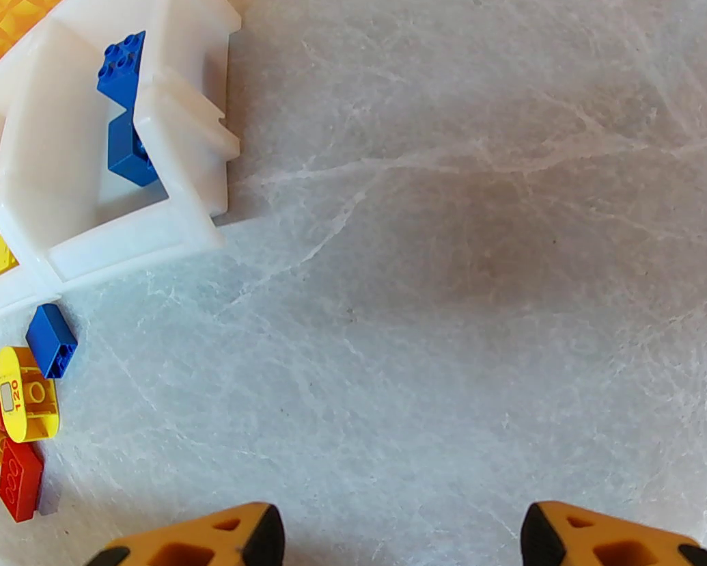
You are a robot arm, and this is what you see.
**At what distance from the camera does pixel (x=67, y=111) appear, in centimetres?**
22.0 cm.

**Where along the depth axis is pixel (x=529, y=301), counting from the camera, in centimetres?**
Close to 17.5 cm.

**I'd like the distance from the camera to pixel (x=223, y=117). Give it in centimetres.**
It's roughly 19.8 cm from the lens.

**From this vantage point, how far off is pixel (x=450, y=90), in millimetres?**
It's 197 mm away.

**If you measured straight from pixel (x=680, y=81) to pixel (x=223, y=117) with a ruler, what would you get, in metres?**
Roughly 0.224 m in a straight line.

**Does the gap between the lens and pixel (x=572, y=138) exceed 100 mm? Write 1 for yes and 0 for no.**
1

